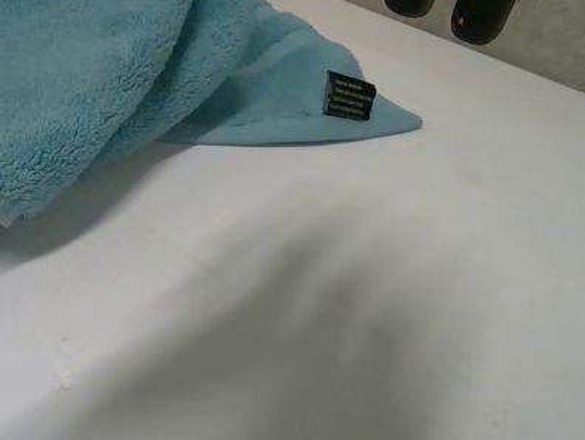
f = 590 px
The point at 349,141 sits 0.348m from the camera.
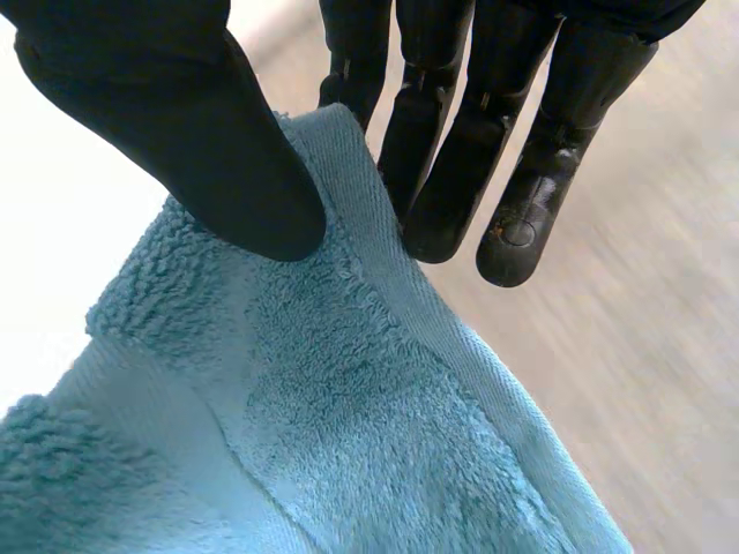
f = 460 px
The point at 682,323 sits 0.466m from the camera.
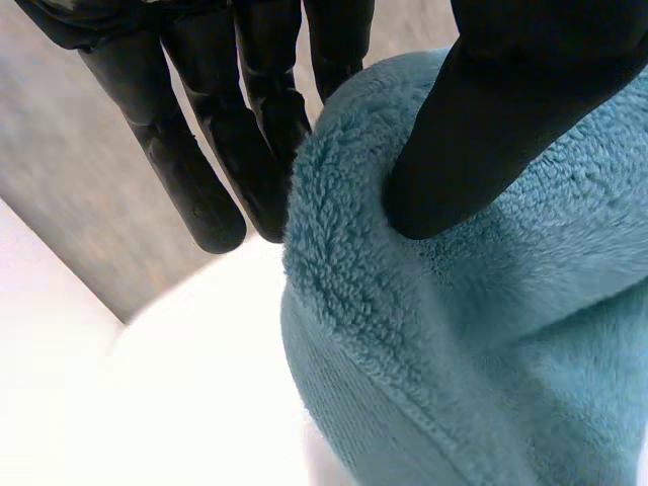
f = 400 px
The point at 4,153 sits 0.563m from the camera.
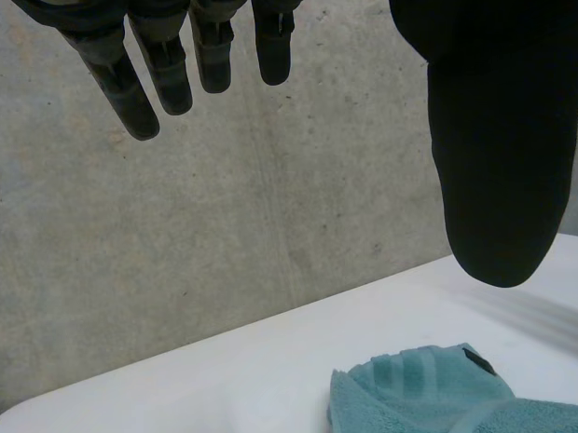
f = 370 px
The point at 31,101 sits 0.588m from the camera.
